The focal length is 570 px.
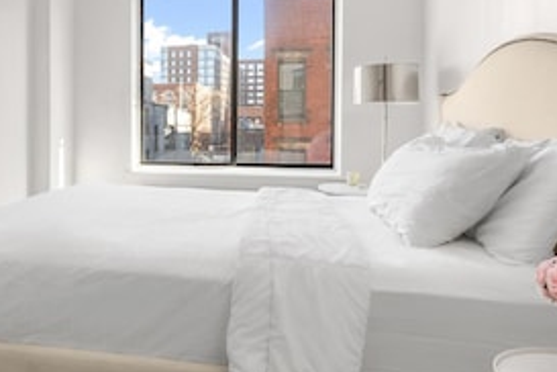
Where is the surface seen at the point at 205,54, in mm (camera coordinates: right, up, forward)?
(-672, 1177, 5026)

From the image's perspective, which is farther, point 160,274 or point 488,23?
point 488,23

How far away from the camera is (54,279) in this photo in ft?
5.47

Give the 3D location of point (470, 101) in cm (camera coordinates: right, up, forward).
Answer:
(86, 42, 301)

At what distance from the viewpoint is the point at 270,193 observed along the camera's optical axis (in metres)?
2.98

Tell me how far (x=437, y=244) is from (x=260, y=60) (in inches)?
131

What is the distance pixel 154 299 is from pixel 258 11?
3769mm

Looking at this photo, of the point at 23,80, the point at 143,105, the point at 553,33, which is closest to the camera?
the point at 553,33

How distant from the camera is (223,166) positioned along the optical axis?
5.02 metres

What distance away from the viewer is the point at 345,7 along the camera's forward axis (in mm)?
4544

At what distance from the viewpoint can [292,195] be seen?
2.96 metres

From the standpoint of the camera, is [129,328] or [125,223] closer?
[129,328]

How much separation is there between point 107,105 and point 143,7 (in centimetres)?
96

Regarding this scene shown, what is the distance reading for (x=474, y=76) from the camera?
3013 millimetres

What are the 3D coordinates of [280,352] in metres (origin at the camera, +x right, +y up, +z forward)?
(-0.01, -0.43, 1.59)

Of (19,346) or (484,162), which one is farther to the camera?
(484,162)

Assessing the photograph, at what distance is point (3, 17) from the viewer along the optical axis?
11.5ft

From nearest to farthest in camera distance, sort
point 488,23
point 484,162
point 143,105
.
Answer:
point 484,162 < point 488,23 < point 143,105

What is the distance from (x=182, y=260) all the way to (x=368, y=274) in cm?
51

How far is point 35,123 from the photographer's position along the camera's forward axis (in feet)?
13.1

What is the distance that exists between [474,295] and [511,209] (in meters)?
0.42

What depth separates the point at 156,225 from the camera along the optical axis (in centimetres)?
218

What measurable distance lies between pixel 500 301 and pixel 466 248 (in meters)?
0.35
